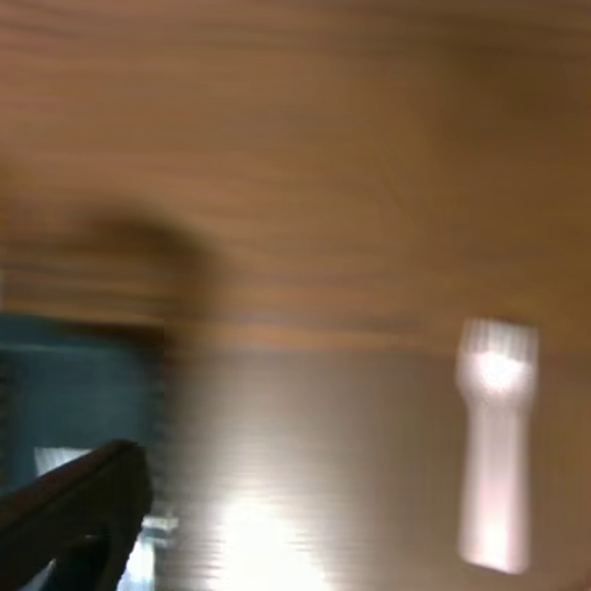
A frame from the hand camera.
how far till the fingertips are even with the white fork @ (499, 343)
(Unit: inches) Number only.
9

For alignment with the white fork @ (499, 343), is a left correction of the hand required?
No.

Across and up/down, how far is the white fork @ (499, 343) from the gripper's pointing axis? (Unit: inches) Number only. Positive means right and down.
3, 4

